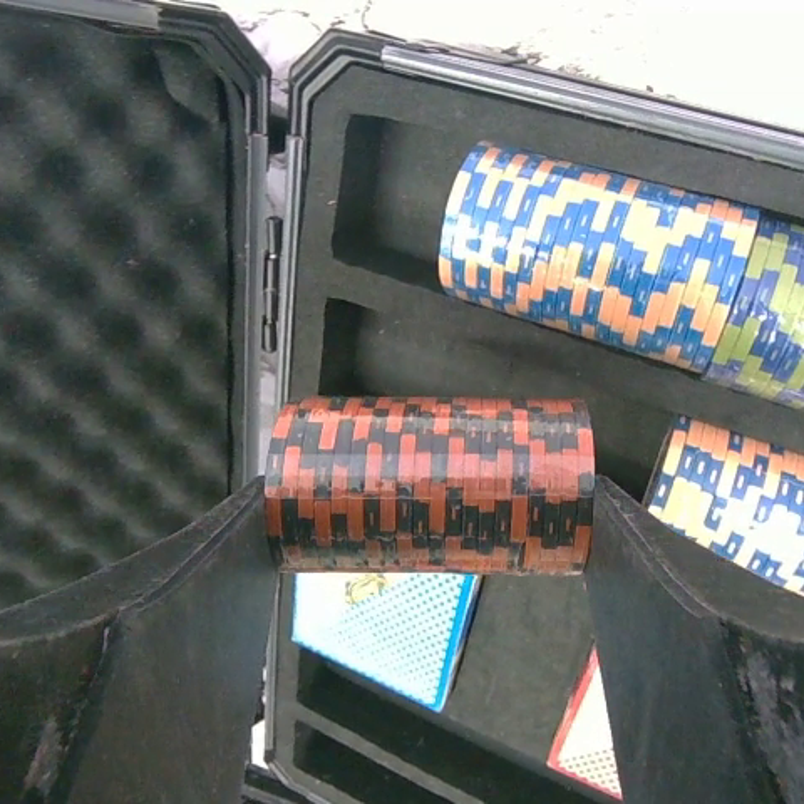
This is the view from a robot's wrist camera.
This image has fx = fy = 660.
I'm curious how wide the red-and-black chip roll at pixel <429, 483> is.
3.7 centimetres
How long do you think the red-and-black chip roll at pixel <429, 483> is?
6.4 centimetres
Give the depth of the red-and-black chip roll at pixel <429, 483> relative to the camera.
13.0 centimetres
